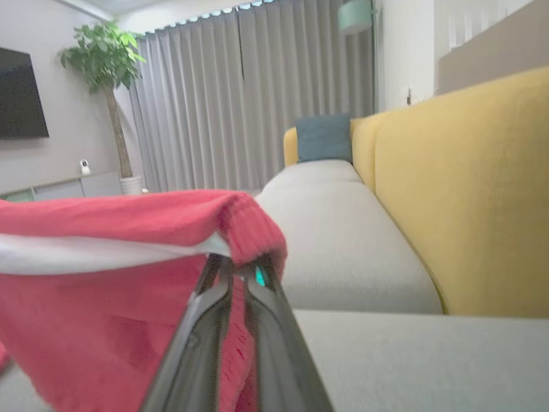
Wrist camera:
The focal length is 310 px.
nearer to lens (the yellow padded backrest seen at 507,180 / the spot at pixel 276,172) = The yellow padded backrest seen at 507,180
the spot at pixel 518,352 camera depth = 33 centimeters
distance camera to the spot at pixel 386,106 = 291 centimeters
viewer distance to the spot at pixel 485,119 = 50 centimeters
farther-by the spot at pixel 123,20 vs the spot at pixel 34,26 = 113 centimeters
